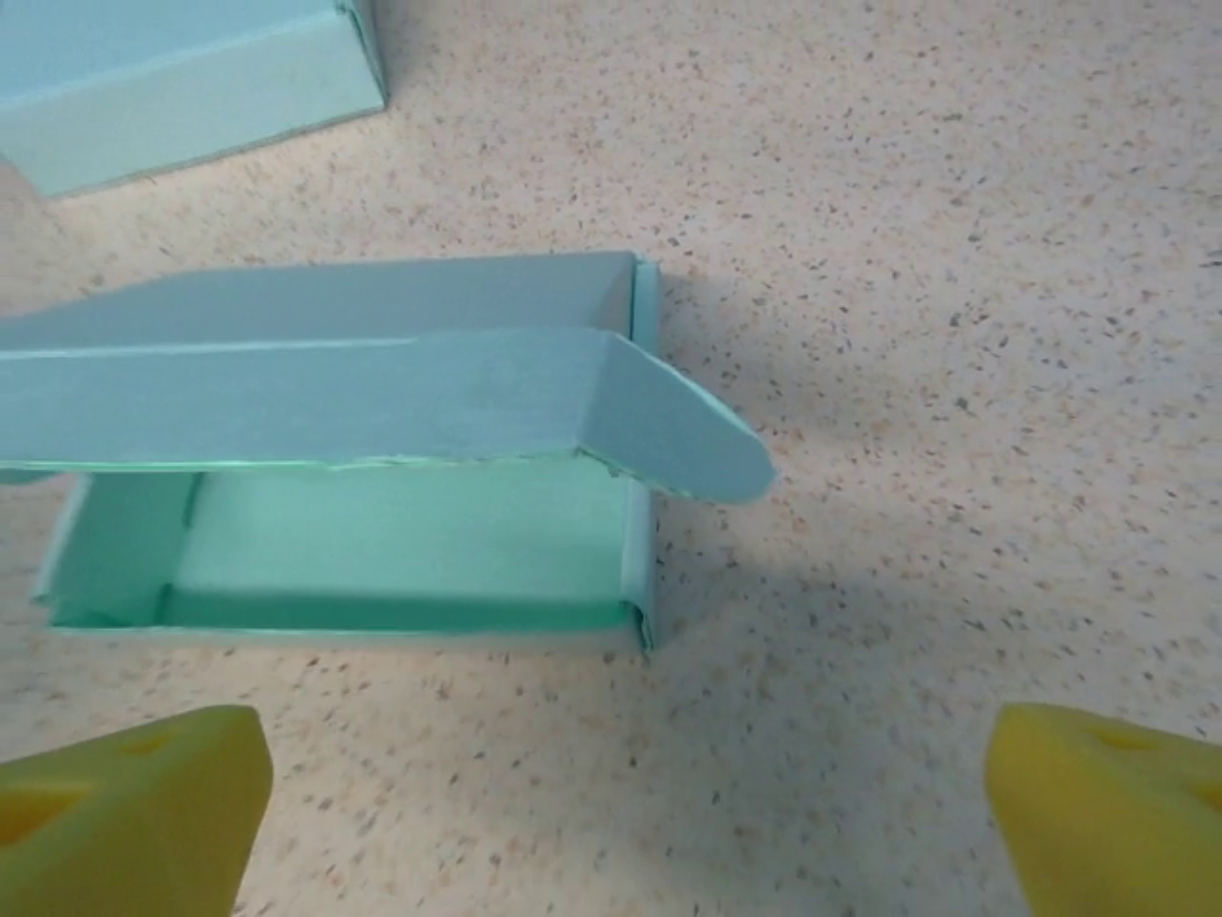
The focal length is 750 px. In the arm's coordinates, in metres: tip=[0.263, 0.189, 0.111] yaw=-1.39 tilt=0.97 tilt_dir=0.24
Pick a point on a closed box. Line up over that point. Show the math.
Closed box: at (172, 67)
Spot straight below the gripper: (663, 811)
Error right in the image ≈ -0.174 m
Error up in the image ≈ 0.255 m
Image right, in the arm's axes = (cos(yaw), sin(yaw)) = (cos(-1.39), sin(-1.39)) = (0.180, -0.984)
Image up, in the arm's axes = (-sin(yaw), cos(yaw)) = (0.984, 0.180)
Move = error right × image right + error up × image up = -0.174 × (0.180, -0.984) + 0.255 × (0.984, 0.180) = (0.220, 0.217) m
New position = tip + move = (0.263, 0.189) + (0.220, 0.217) = (0.483, 0.406) m
Length of the move = √(0.220² + 0.217²) = 0.309 m
Lined up before moving (within 0.02 m)? 0.309 ≥ 0.02, so no
